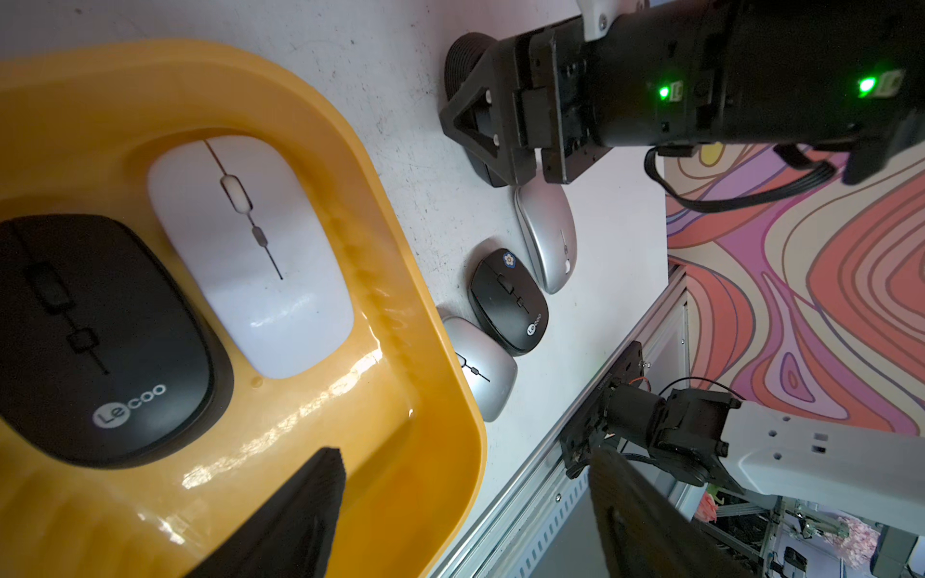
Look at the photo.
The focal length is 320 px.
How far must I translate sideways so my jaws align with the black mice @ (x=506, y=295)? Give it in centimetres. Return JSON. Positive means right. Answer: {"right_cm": 3.4}
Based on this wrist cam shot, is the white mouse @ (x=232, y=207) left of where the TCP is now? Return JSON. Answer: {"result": true}
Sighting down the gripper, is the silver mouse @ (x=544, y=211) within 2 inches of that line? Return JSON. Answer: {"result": false}
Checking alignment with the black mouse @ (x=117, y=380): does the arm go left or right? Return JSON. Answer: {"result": "left"}
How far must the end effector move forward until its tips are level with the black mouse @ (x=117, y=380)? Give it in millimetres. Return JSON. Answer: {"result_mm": 27}
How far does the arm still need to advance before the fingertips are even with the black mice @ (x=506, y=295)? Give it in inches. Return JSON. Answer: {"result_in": 6.4}
